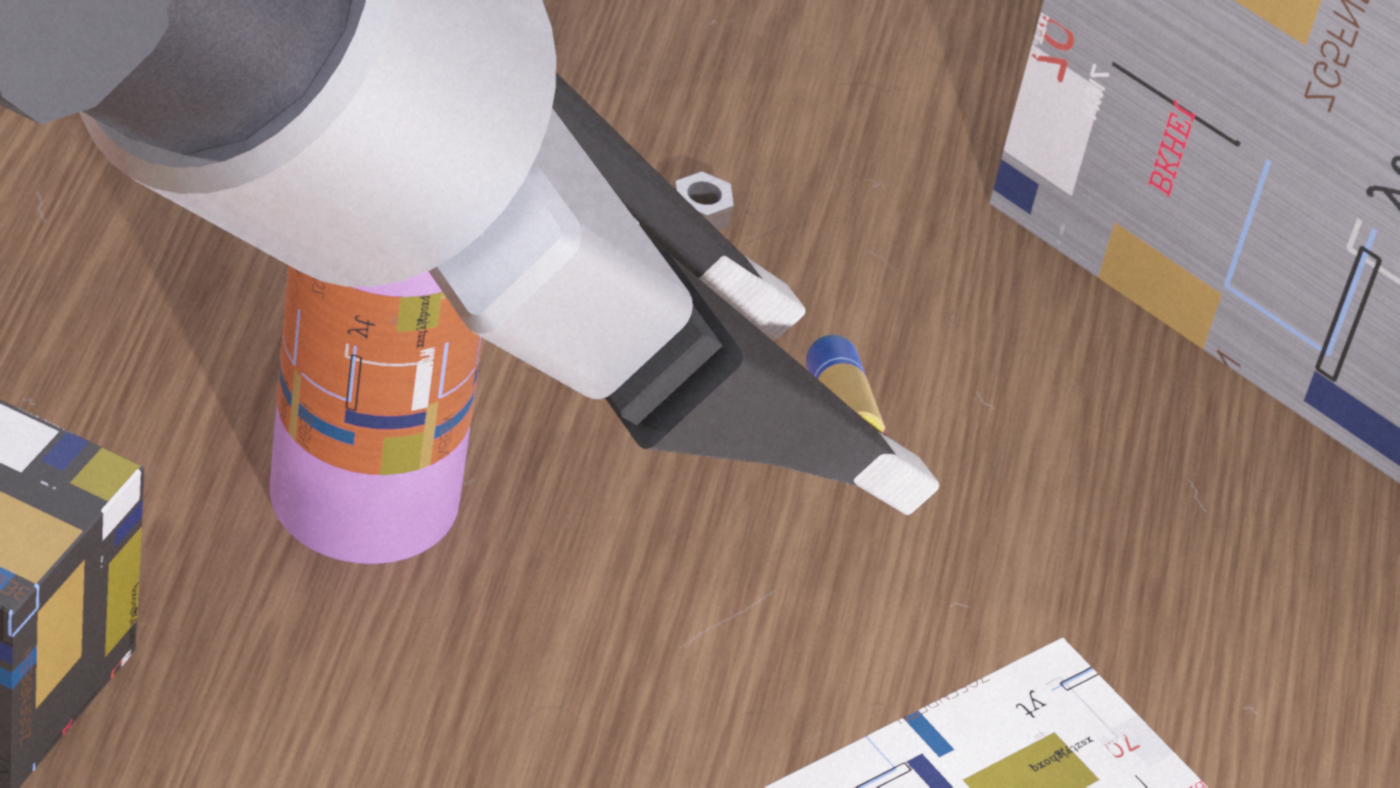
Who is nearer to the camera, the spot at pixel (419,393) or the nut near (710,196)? spot at pixel (419,393)
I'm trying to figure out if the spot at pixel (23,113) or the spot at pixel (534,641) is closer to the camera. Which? spot at pixel (23,113)
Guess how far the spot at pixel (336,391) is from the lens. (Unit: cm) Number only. 106.1
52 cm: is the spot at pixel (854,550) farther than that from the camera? Yes.
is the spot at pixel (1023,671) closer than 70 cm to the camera No.
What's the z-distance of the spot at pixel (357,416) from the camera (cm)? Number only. 106.6
